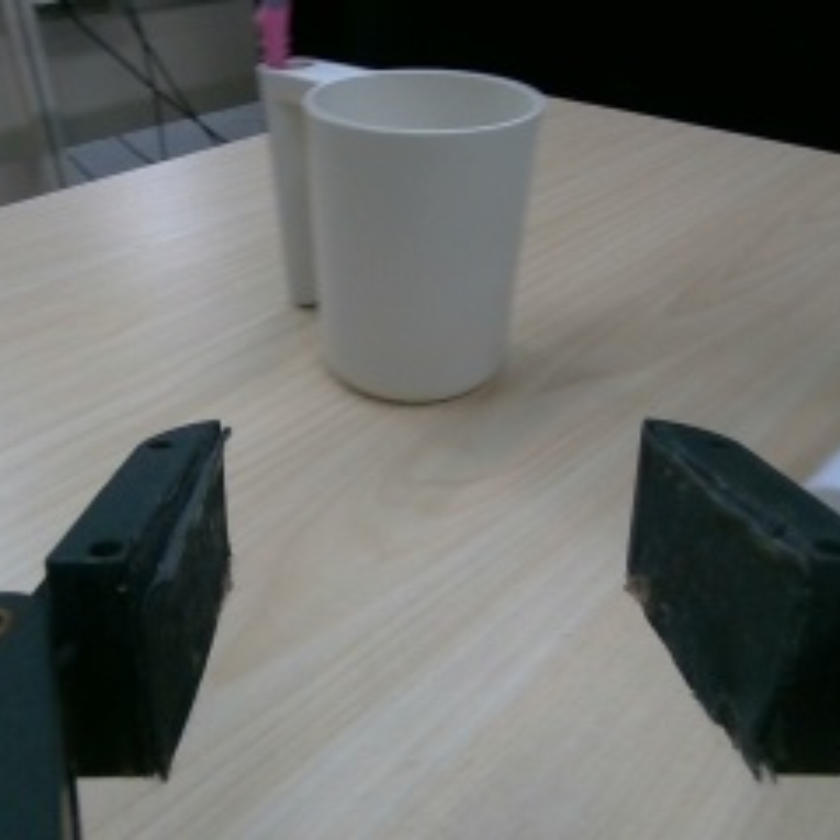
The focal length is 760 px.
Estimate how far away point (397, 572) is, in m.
0.213
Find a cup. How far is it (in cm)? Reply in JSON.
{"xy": [404, 145], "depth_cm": 21.6}
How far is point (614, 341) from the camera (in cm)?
30.9
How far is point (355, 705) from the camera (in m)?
0.179
